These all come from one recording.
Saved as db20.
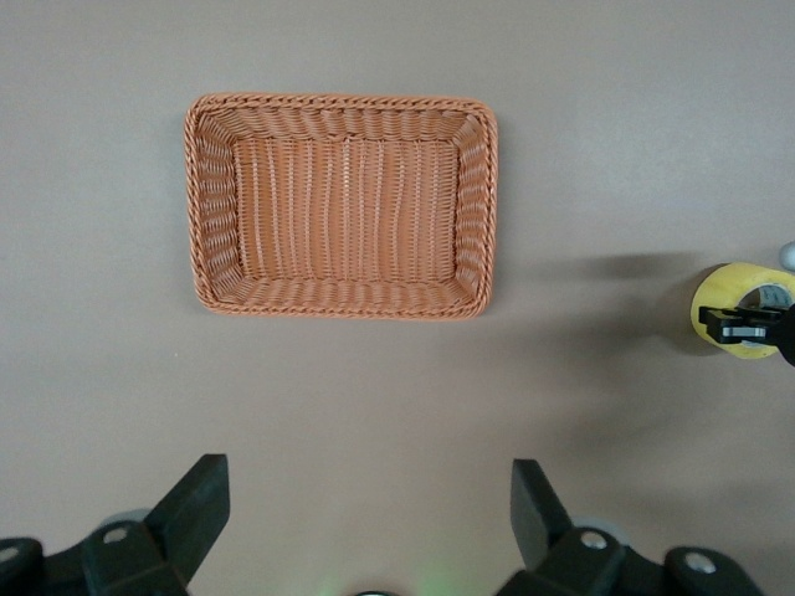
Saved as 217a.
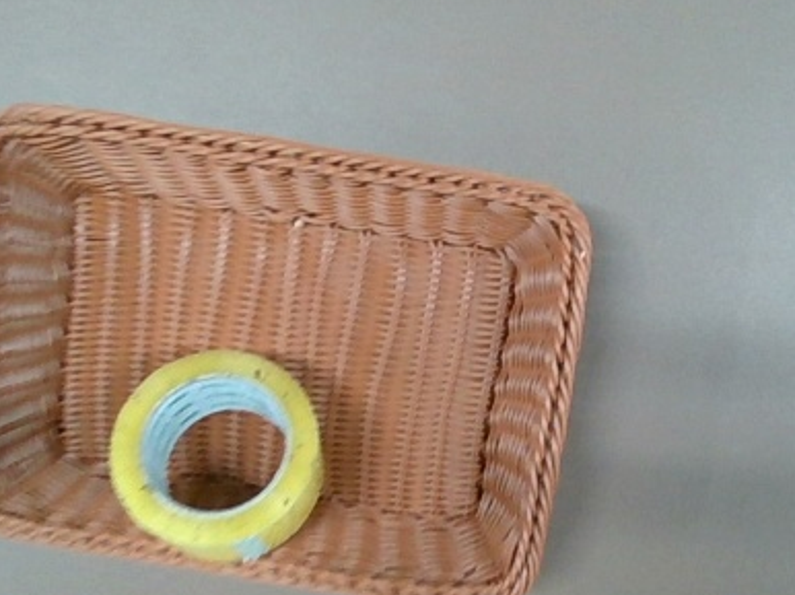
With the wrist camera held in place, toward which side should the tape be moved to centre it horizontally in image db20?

left

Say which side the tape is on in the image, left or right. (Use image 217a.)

left

